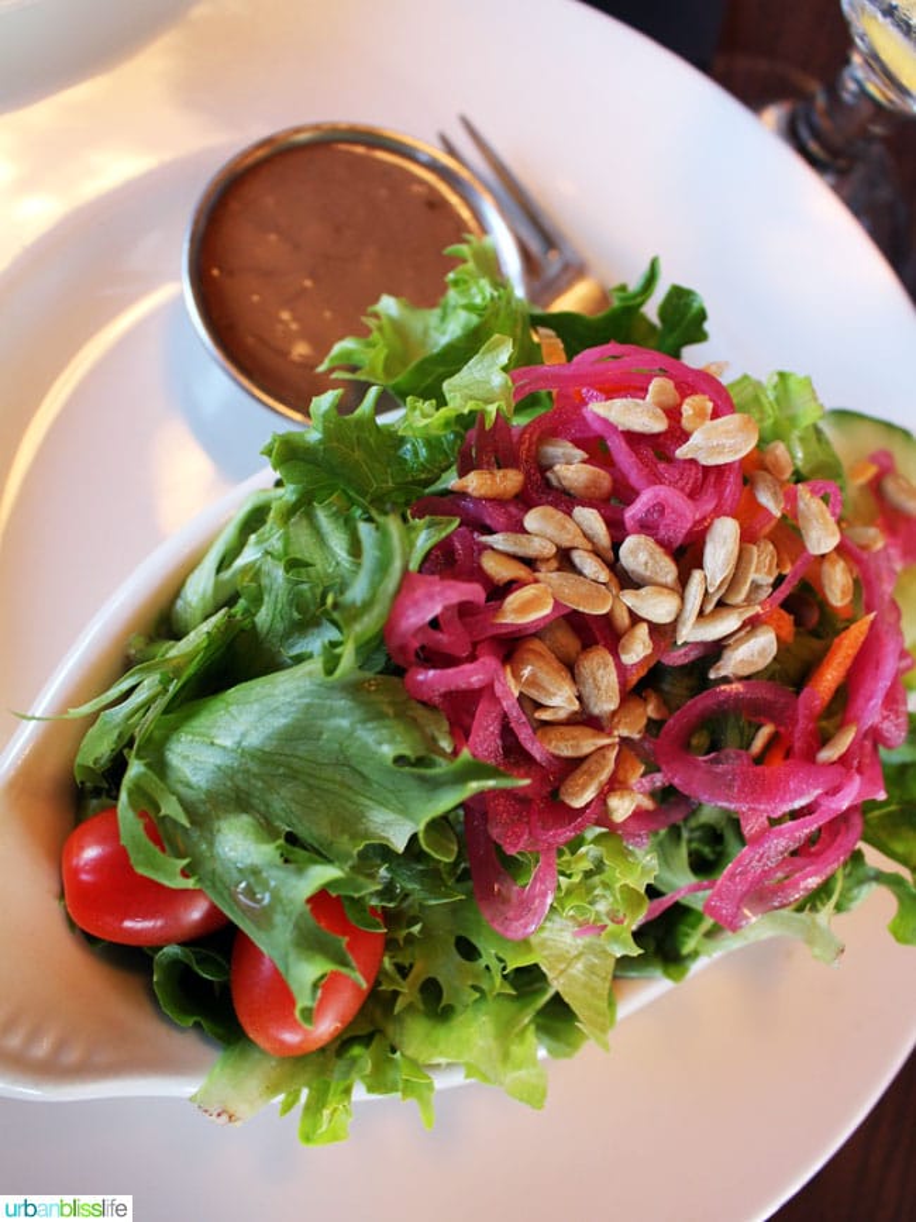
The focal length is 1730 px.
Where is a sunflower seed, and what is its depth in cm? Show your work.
Position in the image: (720, 554)
Endpoints: (708, 609), (726, 515)
Apparent span = √((726 − 708)² + (609 − 515)²) = 96 px
Real span ≈ 1.4 cm
Depth = focal length × real span ÷ apparent span = 1730 × 1.4 ÷ 96 = 25.2 cm
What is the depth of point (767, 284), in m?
0.344
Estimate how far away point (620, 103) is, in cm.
35.3
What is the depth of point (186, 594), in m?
0.261
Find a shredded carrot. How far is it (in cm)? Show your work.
Position in the image: (839, 660)
Endpoints: (818, 706), (871, 612)
Apparent span = √((871 − 818)² + (706 − 612)²) = 108 px
Real span ≈ 1.6 cm
Depth = focal length × real span ÷ apparent span = 1730 × 1.6 ÷ 108 = 25.6 cm
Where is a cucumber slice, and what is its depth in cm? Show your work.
Position in the image: (863, 444)
Endpoints: (858, 412), (873, 520)
Apparent span = √((873 − 858)² + (520 − 412)²) = 109 px
Real span ≈ 1.9 cm
Depth = focal length × real span ÷ apparent span = 1730 × 1.9 ÷ 109 = 30.2 cm
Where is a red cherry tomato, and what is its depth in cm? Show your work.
Position in the image: (278, 995)
Endpoints: (244, 1031), (381, 930)
Apparent span = √((381 − 244)² + (1031 − 930)²) = 170 px
Real span ≈ 2.3 cm
Depth = focal length × real span ÷ apparent span = 1730 × 2.3 ÷ 170 = 23.4 cm
